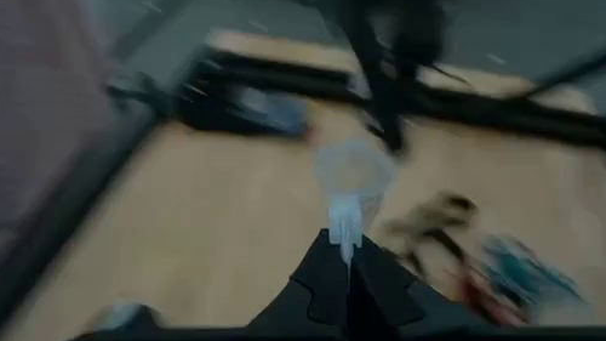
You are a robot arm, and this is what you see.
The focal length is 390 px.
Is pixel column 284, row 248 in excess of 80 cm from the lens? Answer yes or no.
No.

